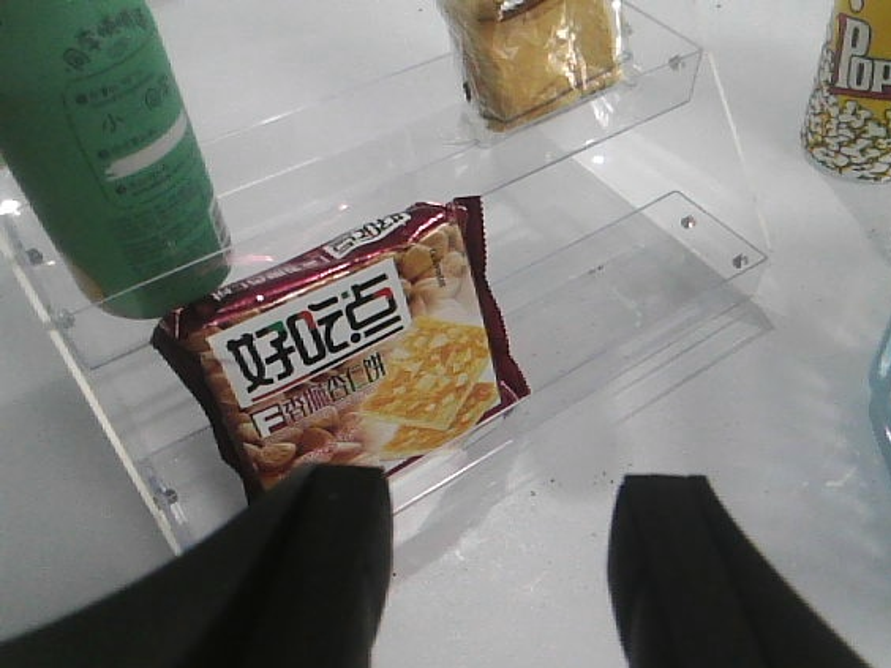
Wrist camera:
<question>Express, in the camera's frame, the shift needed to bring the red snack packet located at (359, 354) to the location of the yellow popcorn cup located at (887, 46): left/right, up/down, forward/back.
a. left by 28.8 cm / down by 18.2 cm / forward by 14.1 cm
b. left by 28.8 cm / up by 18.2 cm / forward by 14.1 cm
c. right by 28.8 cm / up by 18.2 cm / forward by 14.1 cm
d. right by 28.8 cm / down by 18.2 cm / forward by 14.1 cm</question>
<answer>c.</answer>
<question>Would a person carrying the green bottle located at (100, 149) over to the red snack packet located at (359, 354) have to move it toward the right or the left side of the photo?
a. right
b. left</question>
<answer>a.</answer>
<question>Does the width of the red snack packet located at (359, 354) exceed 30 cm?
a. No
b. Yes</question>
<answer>a.</answer>
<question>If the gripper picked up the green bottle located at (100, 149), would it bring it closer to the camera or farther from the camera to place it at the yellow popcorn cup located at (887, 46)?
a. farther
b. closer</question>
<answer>a.</answer>
